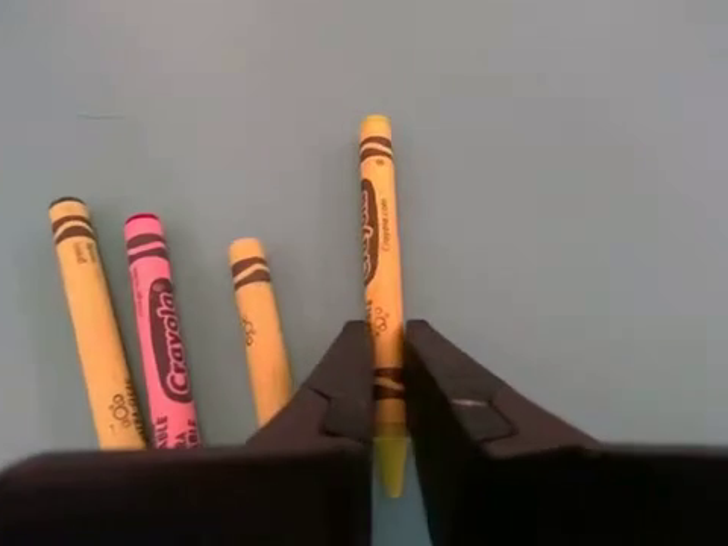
Input: Of the point at <144, 389> and the point at <475, 436>, which has the smaller depth?
Output: It looks like the point at <475, 436> is nearer.
Input: Determine the additional camera distance of the point at <649, 149> over the point at <674, 455>.
Output: I'd say 9.1 cm.
Input: Say the depth of the point at <398, 269>.
Output: Approximately 10.4 cm.
Input: From the camera, how far is the point at <554, 37>?
Output: That's 14.2 cm.
Input: Guess how far the point at <161, 34> is from the lens.
Output: Around 13.3 cm.
Input: Q: distance between the point at <554, 37> and the point at <649, 149>?
Output: Straight line: 4.3 cm.
